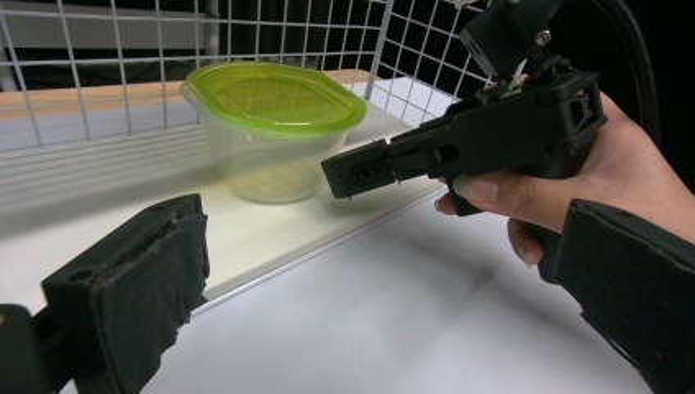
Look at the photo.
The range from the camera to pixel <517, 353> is 195 mm.
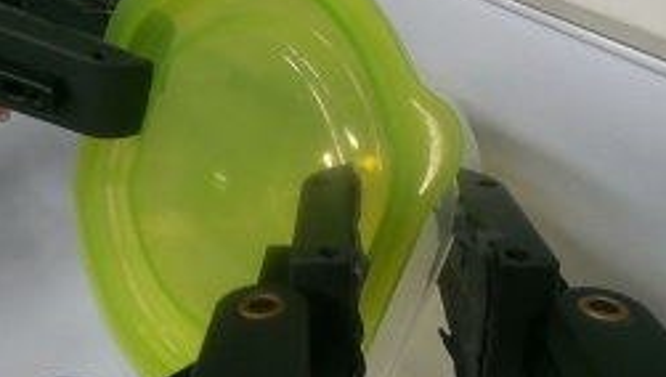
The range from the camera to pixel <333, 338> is 76 mm.
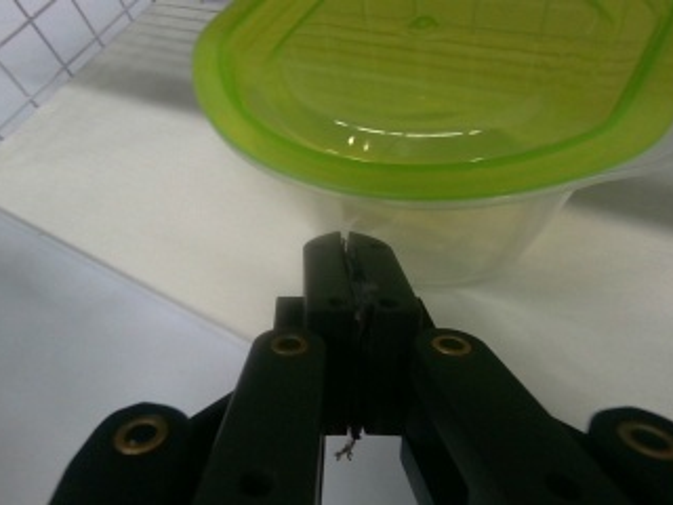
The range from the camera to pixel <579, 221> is 138 mm.
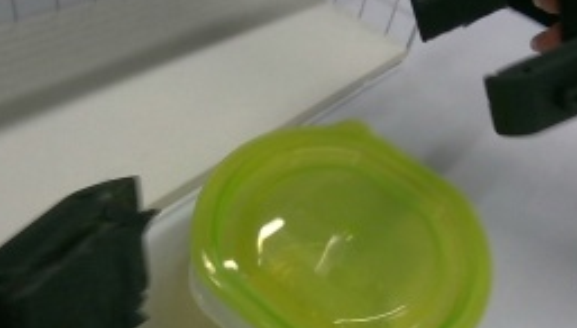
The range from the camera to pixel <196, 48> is 307 mm.
